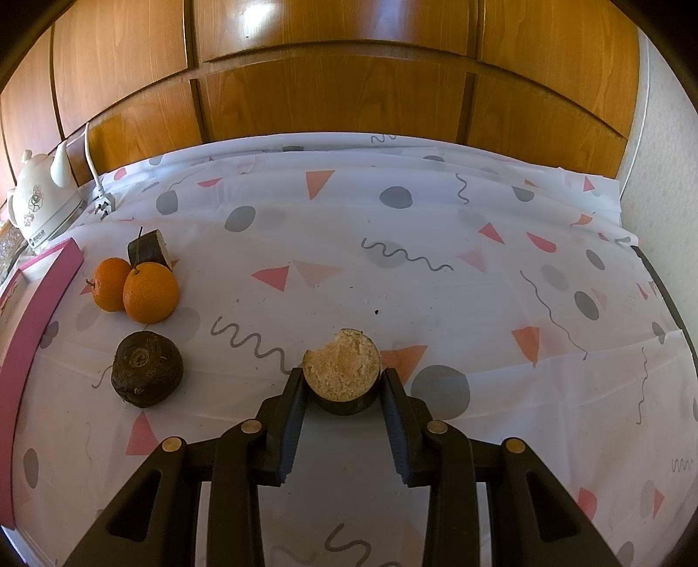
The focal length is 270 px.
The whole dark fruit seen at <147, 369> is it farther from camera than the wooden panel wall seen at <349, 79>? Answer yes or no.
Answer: no
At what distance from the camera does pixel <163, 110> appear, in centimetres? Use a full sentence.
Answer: Pixel <163, 110> lies at roughly 26.3 centimetres from the camera.
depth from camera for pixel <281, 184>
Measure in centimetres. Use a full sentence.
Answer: Looking through the camera, pixel <281, 184> is about 21.9 centimetres away.
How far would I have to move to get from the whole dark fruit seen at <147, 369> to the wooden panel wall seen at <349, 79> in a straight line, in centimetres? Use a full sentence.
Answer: The whole dark fruit seen at <147, 369> and the wooden panel wall seen at <349, 79> sit about 37.7 centimetres from each other.
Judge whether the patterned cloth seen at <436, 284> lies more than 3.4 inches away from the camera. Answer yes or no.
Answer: yes
